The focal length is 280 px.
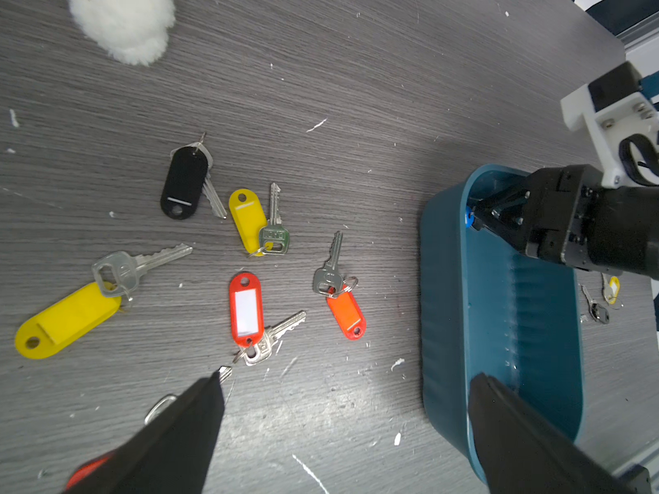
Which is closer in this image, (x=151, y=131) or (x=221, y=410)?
(x=221, y=410)

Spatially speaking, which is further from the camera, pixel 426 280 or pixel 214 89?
pixel 426 280

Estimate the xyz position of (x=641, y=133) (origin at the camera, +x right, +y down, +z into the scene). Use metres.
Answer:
(0.217, -0.074, 0.181)

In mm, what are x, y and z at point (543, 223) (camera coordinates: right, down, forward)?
(157, -16, 197)

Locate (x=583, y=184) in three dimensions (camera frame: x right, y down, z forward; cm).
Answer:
(17.7, -4.1, 18.5)

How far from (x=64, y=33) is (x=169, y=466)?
0.24 m

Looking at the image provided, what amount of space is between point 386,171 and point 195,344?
0.21 m

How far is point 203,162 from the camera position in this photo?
0.20m

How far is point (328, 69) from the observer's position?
0.822ft

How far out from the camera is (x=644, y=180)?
0.608 feet

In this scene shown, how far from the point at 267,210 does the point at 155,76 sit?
0.11 m

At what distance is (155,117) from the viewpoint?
0.19 meters

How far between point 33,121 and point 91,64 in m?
0.05

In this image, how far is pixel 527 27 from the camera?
0.40 metres

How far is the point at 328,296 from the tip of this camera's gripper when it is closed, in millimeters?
135

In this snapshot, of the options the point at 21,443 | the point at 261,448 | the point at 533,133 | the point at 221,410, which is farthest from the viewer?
the point at 533,133

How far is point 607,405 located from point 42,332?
0.65 m

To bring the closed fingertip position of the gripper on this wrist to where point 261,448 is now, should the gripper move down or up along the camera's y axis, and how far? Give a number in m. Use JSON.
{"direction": "down", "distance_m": 0.088}

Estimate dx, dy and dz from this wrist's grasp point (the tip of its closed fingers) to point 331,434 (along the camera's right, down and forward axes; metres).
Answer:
(-0.002, 0.094, 0.130)

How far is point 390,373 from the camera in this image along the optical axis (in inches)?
9.95

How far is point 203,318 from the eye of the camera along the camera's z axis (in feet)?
0.64

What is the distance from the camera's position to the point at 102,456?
6.67 inches

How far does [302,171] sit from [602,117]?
22.9cm

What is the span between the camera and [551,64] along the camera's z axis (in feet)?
1.37

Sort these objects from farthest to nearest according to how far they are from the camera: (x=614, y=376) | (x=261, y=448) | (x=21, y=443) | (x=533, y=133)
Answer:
1. (x=614, y=376)
2. (x=533, y=133)
3. (x=261, y=448)
4. (x=21, y=443)

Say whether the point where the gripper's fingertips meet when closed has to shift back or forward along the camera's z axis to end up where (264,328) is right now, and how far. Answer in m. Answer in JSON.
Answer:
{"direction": "forward", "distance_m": 0.114}

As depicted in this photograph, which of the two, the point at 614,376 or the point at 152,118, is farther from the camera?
the point at 614,376
